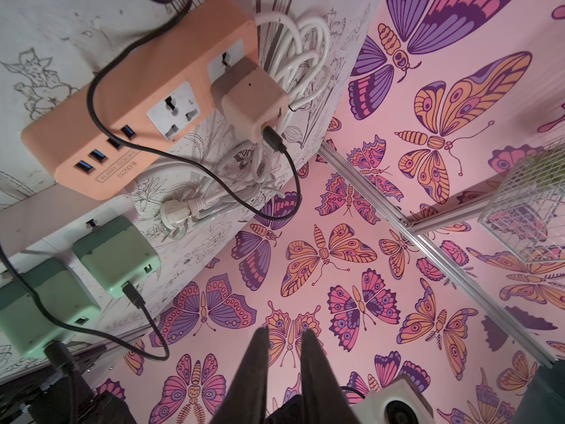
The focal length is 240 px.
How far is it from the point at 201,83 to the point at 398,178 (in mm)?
655

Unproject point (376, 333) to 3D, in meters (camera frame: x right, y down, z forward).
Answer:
(0.284, 0.341, 0.715)

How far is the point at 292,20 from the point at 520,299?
0.87 m

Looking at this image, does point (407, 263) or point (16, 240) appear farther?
point (407, 263)

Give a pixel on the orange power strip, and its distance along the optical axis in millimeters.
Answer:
[135,106], 143 millimeters

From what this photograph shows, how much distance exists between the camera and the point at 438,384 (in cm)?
69.3

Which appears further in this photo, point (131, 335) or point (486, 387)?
point (486, 387)

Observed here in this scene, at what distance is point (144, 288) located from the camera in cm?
44.7

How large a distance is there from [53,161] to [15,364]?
324 mm

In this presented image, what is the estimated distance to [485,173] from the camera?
0.48m

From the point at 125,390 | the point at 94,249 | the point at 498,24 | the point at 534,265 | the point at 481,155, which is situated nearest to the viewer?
the point at 94,249

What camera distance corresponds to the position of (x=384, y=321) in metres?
0.72

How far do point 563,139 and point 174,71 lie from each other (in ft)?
1.79

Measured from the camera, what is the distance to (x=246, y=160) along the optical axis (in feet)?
1.30

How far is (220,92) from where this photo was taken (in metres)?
0.17

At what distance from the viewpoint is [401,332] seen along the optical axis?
2.361 feet

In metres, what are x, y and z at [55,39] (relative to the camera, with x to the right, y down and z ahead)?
(-0.113, -0.081, 0.119)

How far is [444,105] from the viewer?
1.485 feet
